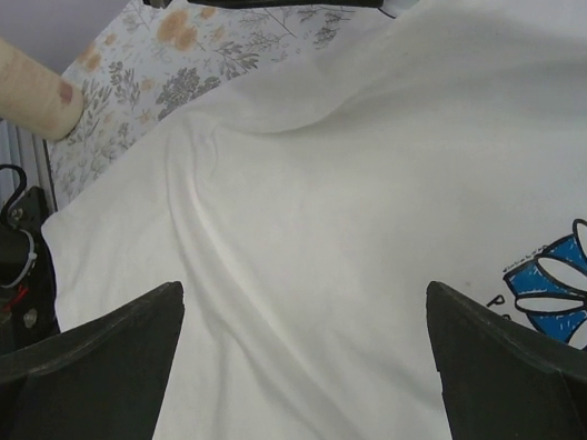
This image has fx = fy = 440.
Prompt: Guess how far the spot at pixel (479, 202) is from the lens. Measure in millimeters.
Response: approximately 259 millimeters

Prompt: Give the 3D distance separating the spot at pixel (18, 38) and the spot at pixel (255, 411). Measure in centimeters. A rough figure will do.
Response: approximately 62 centimeters

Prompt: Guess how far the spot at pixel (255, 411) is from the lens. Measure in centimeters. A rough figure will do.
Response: approximately 28 centimeters

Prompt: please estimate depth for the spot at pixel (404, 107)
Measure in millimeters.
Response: approximately 311 millimeters

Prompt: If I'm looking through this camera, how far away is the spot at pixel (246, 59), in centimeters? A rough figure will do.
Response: approximately 42 centimeters

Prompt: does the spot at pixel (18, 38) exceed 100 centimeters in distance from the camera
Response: no

